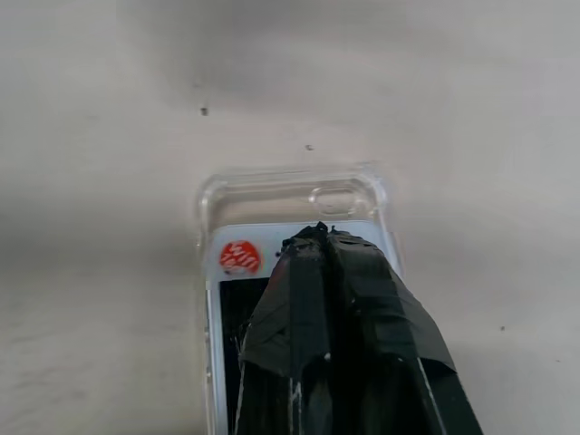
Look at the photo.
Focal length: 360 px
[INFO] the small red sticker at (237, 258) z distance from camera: 0.10 m
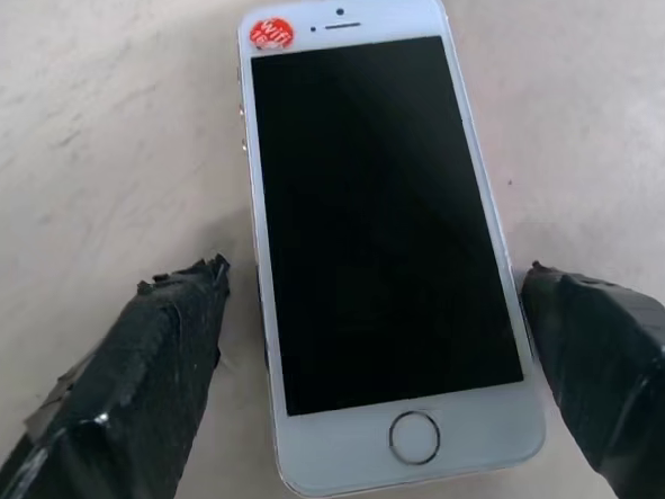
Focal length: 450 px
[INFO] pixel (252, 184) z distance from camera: 0.10 m
